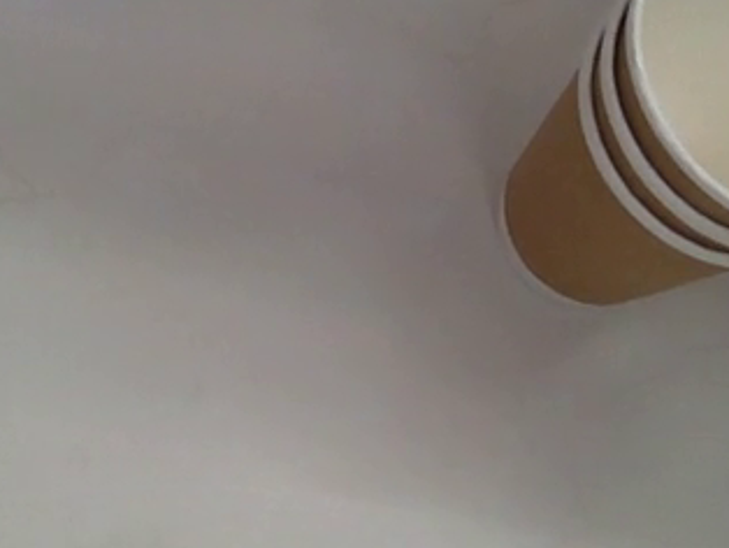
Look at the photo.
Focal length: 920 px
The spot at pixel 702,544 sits 31.9 cm from the camera.
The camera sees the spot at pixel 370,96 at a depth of 33.8 cm.
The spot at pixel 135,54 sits 32.0 cm from the camera.
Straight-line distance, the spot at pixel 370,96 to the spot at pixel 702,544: 19.7 cm.
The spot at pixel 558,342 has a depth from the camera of 32.8 cm.
